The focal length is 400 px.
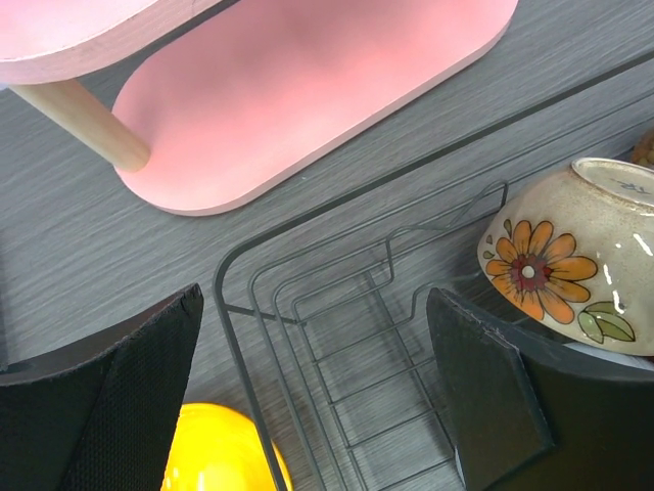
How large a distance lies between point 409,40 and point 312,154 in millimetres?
130

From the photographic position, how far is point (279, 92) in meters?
0.339

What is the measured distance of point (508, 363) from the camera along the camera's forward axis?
8.7 centimetres

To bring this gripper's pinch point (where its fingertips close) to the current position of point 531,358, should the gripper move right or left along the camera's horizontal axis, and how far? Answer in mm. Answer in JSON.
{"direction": "right", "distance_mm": 45}

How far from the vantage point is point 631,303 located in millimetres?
177

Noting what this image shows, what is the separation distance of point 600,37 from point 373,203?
0.811ft

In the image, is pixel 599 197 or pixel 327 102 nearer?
pixel 599 197

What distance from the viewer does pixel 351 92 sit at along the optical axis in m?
0.330

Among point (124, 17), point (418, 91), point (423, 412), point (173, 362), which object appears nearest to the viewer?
point (173, 362)

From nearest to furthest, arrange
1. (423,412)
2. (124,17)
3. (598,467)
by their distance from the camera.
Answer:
1. (598,467)
2. (124,17)
3. (423,412)

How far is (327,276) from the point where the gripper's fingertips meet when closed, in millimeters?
168

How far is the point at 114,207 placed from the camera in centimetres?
36.2

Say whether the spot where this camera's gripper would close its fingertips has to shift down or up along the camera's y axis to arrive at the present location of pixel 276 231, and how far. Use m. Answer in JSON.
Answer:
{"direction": "up", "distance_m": 0.027}

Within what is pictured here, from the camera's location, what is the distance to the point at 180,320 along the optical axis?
12.4cm

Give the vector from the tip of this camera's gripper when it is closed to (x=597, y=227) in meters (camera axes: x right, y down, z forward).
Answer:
(0.127, -0.027, 0.032)

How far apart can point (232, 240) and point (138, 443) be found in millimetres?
249

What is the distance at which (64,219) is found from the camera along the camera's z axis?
0.366 meters

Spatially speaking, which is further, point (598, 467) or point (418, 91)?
point (418, 91)

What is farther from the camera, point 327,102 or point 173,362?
point 327,102

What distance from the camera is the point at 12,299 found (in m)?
0.351

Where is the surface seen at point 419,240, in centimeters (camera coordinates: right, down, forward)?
(7.2, -0.5, 31.5)

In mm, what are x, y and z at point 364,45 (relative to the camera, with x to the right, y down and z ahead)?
(31, -173, 341)

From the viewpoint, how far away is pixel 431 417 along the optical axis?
27.8cm

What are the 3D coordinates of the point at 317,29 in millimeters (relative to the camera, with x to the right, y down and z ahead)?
(-9, -193, 352)

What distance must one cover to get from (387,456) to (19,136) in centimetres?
45.4

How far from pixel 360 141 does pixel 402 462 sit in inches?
9.88

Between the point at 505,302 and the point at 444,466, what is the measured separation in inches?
4.82
